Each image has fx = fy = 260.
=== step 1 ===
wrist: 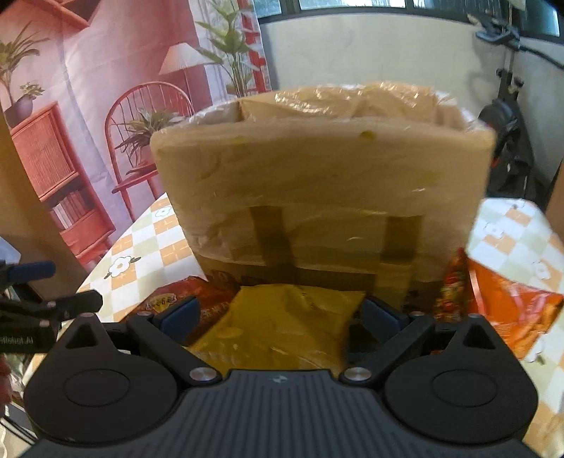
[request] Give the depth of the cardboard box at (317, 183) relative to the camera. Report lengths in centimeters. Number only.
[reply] 18.6
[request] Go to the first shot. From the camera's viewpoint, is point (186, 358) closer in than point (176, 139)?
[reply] Yes
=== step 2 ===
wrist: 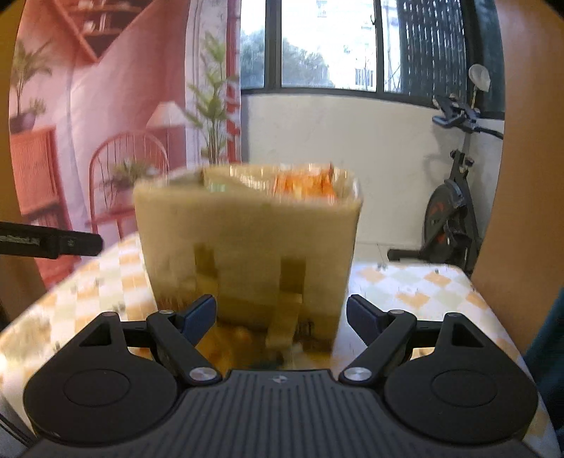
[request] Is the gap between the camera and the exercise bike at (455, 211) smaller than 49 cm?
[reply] No
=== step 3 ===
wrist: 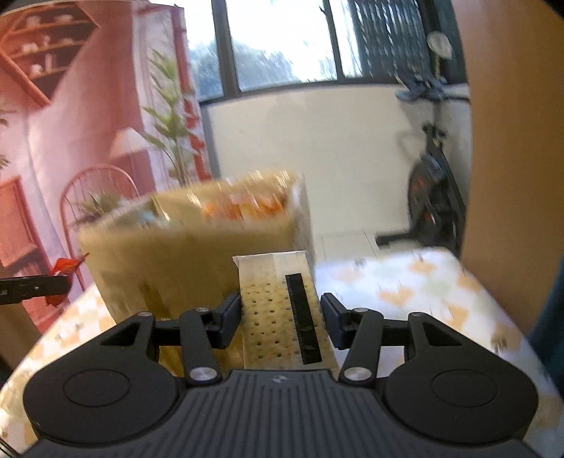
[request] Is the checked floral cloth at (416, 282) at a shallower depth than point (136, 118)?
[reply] Yes
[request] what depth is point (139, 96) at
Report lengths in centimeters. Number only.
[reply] 102.2
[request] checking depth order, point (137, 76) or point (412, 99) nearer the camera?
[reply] point (412, 99)
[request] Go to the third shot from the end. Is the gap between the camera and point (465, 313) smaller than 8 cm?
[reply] No
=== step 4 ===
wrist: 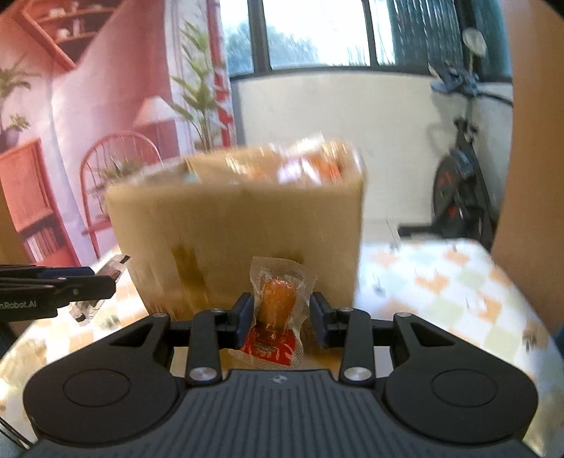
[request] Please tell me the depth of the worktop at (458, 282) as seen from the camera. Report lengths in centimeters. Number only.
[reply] 37.3
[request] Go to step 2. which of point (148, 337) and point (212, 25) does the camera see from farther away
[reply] point (212, 25)
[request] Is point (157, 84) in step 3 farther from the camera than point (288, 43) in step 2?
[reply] No
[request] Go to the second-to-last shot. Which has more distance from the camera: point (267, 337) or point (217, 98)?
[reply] point (217, 98)
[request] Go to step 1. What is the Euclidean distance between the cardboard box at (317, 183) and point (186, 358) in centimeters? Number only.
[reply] 15.2
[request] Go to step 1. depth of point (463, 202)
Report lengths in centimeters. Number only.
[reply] 15.6
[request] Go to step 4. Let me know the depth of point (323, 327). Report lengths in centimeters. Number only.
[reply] 9.7
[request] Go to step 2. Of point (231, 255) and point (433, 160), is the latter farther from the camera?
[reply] Yes
